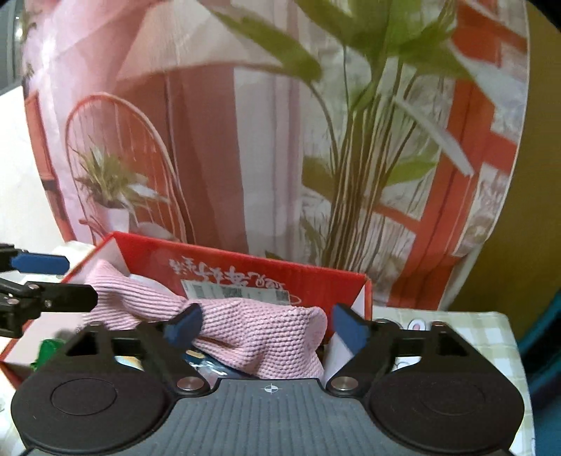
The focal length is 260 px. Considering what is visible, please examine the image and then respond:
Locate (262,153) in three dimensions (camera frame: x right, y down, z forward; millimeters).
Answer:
(-7, -134, 366)

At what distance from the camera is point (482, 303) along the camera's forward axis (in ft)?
1.175

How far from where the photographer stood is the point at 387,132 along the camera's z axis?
291 millimetres

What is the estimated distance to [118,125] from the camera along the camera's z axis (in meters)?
0.389

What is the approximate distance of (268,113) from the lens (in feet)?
1.065

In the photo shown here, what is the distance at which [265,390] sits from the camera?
56 millimetres

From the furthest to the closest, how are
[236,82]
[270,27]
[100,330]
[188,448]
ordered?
[236,82], [270,27], [100,330], [188,448]

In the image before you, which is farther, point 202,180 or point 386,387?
point 202,180

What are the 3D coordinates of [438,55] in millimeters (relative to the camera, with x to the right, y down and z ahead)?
(204, -225, 198)

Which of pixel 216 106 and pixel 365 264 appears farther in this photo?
pixel 365 264

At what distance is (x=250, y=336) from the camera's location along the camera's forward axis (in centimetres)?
19.7

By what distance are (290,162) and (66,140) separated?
0.578 metres

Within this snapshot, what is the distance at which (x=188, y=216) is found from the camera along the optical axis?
1.546 feet

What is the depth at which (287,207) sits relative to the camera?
41.9cm

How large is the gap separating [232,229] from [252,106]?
0.223 metres

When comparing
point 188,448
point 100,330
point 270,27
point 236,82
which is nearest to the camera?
point 188,448

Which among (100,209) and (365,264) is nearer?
(365,264)

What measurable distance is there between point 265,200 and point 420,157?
247 millimetres

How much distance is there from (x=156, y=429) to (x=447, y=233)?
1.327 ft

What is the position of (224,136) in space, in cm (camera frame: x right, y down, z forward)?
(-6.3, -16.0, 36.0)

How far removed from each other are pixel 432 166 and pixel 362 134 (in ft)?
0.347

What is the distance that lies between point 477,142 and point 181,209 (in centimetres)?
48.9

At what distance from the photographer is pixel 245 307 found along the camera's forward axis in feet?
0.688
